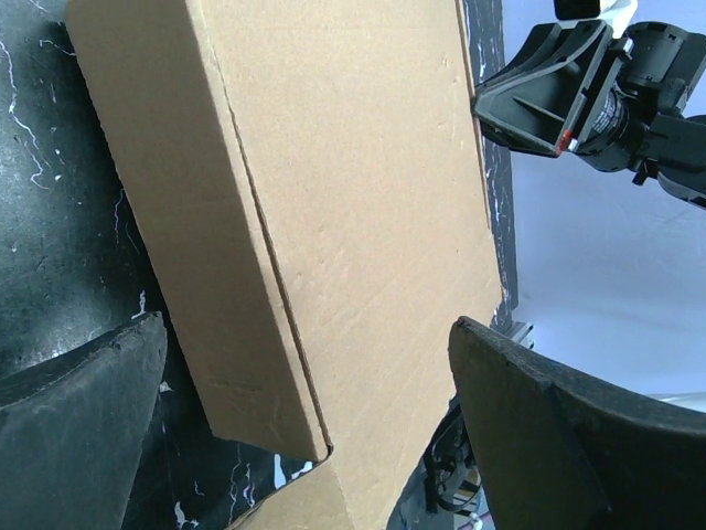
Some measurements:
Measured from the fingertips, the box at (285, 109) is 8 cm away.
